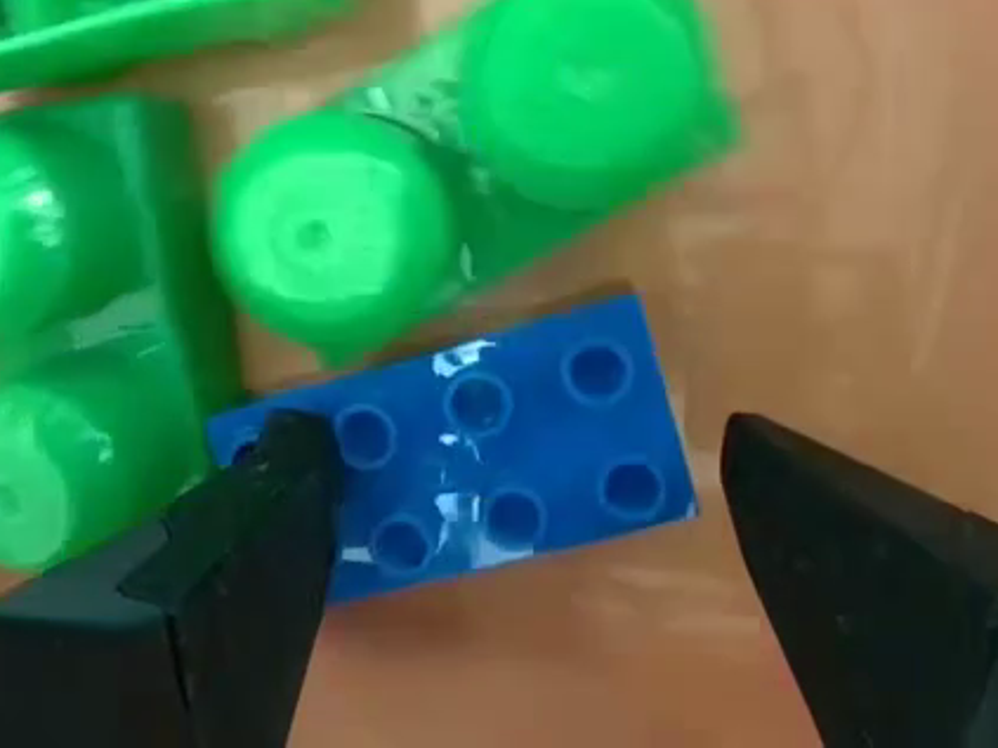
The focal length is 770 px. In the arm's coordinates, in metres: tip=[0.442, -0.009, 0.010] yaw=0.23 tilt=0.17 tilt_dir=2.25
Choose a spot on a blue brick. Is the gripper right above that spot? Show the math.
Blue brick: at (527, 409)
Where the gripper would land: (535, 464)
Error right in the image ≈ -0.001 m
Error up in the image ≈ 0.012 m
Image right, in the arm's axes = (cos(yaw), sin(yaw)) = (cos(0.23), sin(0.23)) = (0.974, 0.228)
Image up, in the arm's axes = (-sin(yaw), cos(yaw)) = (-0.228, 0.974)
Move = error right · image right + error up · image up = -0.001 · (0.974, 0.228) + 0.012 · (-0.228, 0.974) = (-0.004, 0.011) m
Goal = tip + move = (0.442, -0.009) + (-0.004, 0.011) = (0.438, 0.002) m
Distance to move = √((-0.004)² + 0.011²) = 0.012 m
Lined up (within 0.02 m)? 0.012 < 0.02, so yes
